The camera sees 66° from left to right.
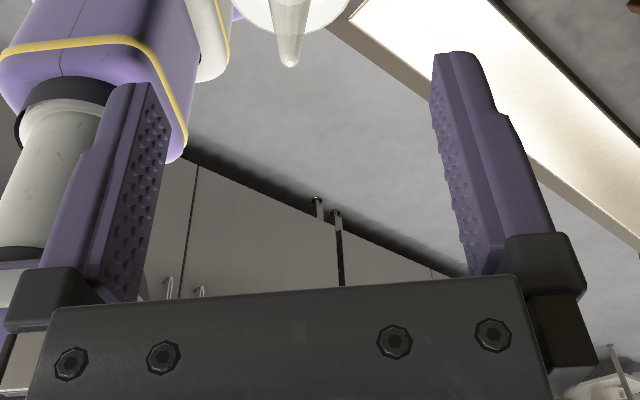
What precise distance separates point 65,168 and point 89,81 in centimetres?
8.9

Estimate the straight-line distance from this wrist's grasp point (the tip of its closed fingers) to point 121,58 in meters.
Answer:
0.356

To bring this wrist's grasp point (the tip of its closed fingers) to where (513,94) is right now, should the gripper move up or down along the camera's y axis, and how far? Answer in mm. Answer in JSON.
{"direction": "up", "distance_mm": 58}

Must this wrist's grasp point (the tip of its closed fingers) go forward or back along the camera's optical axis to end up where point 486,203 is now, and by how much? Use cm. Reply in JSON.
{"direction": "back", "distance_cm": 3.6}

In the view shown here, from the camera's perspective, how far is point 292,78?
4.995 feet

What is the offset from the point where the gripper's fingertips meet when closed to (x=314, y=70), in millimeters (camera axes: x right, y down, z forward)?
(-10, -364, 1374)

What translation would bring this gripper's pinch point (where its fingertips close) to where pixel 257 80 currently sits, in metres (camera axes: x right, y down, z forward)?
(-0.185, -0.340, 1.396)

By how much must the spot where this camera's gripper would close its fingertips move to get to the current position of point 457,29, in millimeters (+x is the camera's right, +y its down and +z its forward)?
(104, -93, 223)

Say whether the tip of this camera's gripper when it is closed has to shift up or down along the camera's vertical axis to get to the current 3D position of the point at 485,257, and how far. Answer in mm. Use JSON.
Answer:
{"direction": "down", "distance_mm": 38}

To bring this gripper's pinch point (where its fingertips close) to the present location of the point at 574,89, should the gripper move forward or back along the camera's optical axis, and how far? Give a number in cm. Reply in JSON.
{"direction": "forward", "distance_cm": 27.1}

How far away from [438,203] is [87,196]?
80.35 inches

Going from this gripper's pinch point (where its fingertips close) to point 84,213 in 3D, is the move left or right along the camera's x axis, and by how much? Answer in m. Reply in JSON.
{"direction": "left", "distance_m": 0.040}

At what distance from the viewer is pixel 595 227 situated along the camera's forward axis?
2.259m

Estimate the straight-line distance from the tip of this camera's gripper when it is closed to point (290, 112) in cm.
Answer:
153.1

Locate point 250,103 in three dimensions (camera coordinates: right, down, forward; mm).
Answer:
(-224, -311, 1596)

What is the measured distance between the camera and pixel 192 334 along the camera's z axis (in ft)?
0.228

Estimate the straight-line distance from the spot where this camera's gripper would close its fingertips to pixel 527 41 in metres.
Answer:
0.295

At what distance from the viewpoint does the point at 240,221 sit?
5.249 ft

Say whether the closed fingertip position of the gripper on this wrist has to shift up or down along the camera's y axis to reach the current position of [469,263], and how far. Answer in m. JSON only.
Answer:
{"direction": "down", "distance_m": 0.040}

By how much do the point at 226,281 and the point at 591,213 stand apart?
1073mm
